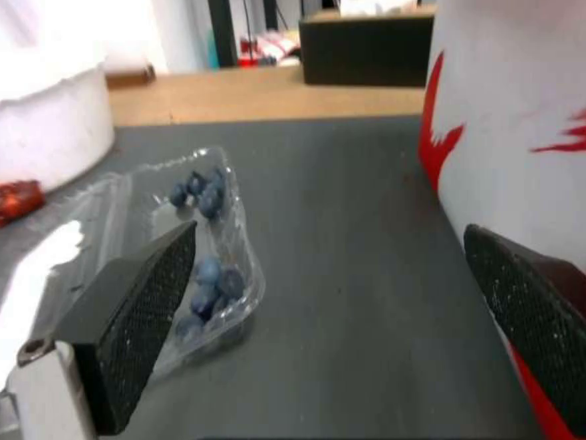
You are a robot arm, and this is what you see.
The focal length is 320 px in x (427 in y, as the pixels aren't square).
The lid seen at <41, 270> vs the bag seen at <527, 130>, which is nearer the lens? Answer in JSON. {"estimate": "bag"}
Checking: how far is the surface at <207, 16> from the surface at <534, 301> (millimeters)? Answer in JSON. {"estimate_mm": 952}
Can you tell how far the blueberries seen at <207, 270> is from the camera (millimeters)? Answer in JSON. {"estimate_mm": 226}
